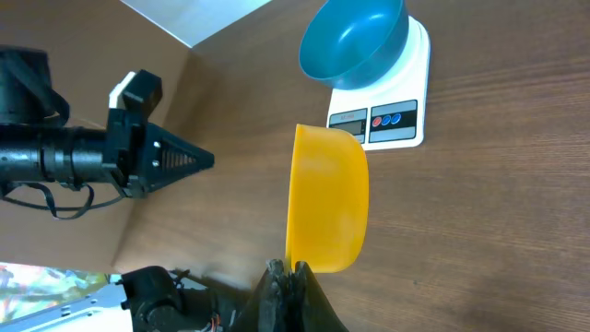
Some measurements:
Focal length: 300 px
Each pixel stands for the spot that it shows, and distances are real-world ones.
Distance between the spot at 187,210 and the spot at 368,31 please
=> roughly 21.6 inches
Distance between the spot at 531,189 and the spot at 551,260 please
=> roughly 2.7 inches
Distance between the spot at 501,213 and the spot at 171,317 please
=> roughly 17.1 inches
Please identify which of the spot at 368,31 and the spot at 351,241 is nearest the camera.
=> the spot at 351,241
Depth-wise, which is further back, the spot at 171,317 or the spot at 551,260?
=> the spot at 171,317
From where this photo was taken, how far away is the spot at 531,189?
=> roughly 11.9 inches
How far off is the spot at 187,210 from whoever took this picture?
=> roughly 28.3 inches
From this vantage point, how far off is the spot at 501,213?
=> roughly 12.2 inches
